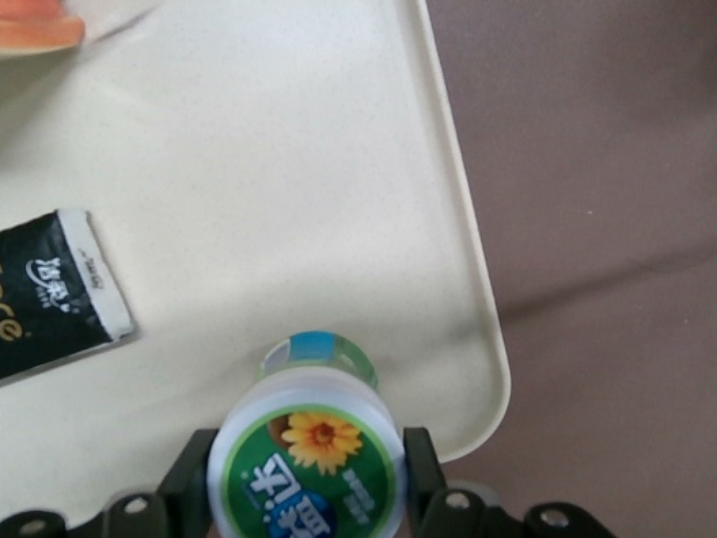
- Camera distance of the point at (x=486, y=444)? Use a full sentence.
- The depth of the point at (x=486, y=444) is 238 millimetres.
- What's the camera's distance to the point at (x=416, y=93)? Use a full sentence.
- The picture puts the point at (x=416, y=93) at a depth of 212 millimetres.
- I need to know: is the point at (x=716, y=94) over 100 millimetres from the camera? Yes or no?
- yes
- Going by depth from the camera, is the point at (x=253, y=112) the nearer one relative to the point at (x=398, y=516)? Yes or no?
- no
